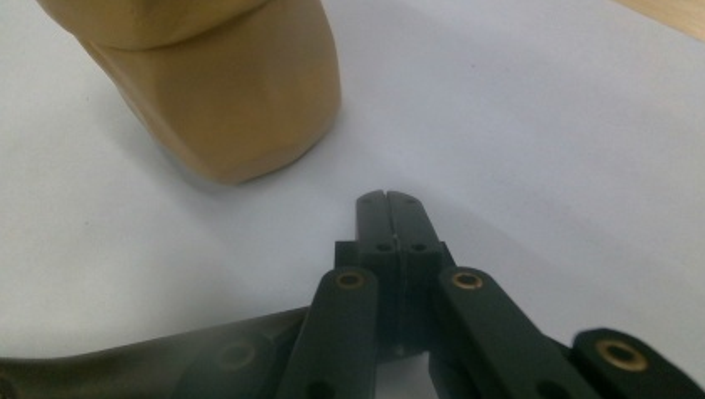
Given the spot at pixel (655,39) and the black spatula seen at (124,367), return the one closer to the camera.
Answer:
Closer: the black spatula seen at (124,367)
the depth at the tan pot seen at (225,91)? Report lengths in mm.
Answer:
About 95 millimeters.
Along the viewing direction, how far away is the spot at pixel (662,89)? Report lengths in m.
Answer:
Looks like 0.141 meters.
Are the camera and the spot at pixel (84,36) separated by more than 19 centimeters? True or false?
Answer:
false
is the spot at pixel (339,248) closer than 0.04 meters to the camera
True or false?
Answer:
false
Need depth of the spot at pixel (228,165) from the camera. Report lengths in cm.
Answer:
It's 11.6 centimeters away.
